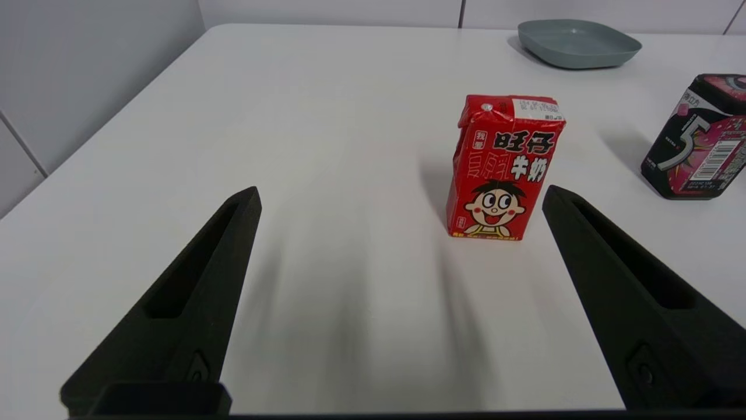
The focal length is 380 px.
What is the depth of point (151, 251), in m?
0.230
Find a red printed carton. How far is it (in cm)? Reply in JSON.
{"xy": [504, 167], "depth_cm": 20.6}
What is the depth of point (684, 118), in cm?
25.5
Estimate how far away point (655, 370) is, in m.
0.072
